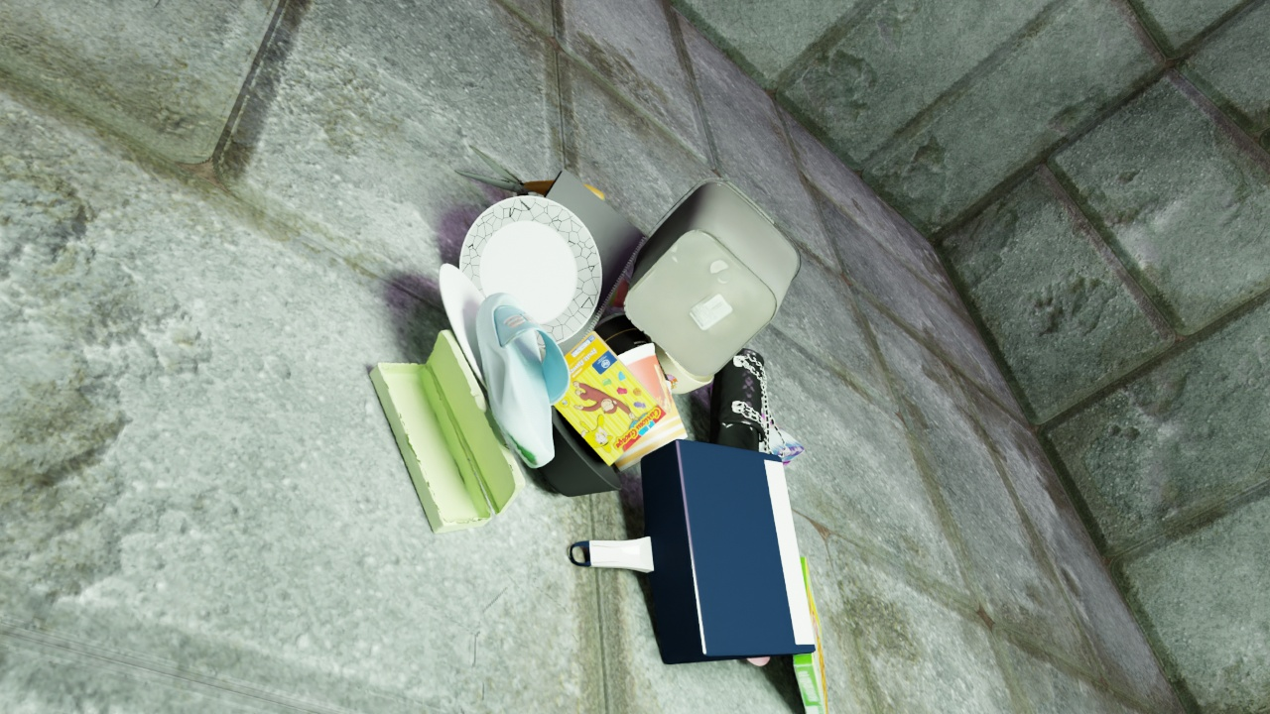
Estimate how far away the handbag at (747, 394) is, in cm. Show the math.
Opposite edges: (747, 348), (744, 449)
Physical size ~ 14.4 cm
Apparent size = sqrt((747 - 744)**2 + (449 - 348)**2) = 101 px
Focal length ~ 910 px
Depth = focal length * physical size / apparent size = 910 * 14.4 / 101 = 129.7 cm
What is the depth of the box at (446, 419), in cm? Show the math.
Opposite edges: (400, 363), (482, 525)
Physical size ~ 17.8 cm
Apparent size = sqrt((482 - 400)**2 + (525 - 363)**2) = 182 px
Depth = focal length * physical size / apparent size = 910 * 17.8 / 182 = 89.0 cm
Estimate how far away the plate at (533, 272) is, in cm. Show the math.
Opposite edges: (473, 221), (598, 303)
Physical size ~ 18.7 cm
Apparent size = sqrt((598 - 473)**2 + (303 - 221)**2) = 149 px
Depth = focal length * physical size / apparent size = 910 * 18.7 / 149 = 114.2 cm
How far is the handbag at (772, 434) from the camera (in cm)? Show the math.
Opposite edges: (736, 399), (788, 464)
Physical size ~ 13.0 cm
Apparent size = sqrt((788 - 736)**2 + (464 - 399)**2) = 83 px
Depth = focal length * physical size / apparent size = 910 * 13.0 / 83 = 142.5 cm
